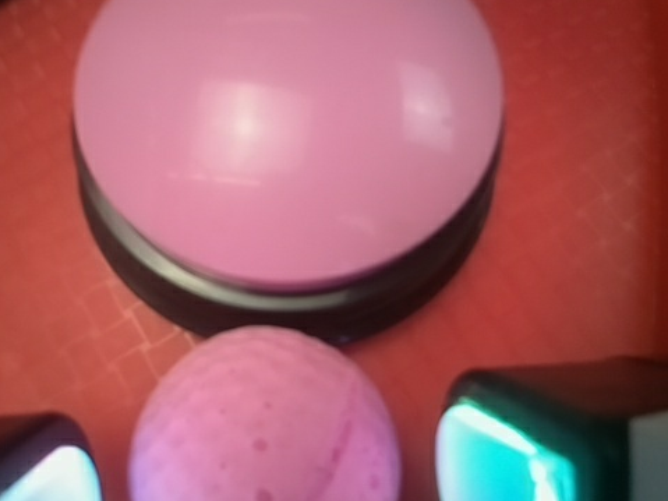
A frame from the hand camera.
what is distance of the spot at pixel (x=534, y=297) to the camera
10.5 centimeters.
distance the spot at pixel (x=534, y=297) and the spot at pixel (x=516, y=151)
3.5 centimeters.
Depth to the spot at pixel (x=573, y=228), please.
11.0 centimeters.
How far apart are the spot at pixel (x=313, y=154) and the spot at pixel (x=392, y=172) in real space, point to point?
1.2 centimeters.
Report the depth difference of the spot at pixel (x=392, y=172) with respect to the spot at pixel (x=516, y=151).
-4.4 centimeters.
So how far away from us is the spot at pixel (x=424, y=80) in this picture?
7.5 centimeters.
